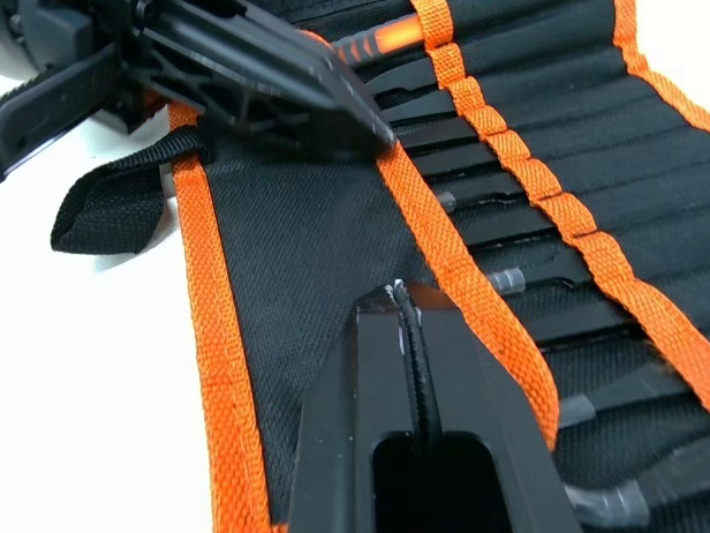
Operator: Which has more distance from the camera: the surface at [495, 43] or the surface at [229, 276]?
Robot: the surface at [495, 43]
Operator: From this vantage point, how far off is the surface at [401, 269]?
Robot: 11.0cm
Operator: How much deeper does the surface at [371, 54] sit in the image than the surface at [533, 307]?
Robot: 4.7cm
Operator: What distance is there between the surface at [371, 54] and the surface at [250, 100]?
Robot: 5.5cm
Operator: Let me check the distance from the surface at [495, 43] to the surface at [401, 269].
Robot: 9.6cm
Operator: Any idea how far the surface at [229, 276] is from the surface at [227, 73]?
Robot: 5.2cm
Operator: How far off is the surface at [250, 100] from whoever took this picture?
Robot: 11.6cm
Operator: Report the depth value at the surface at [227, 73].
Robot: 11.3cm
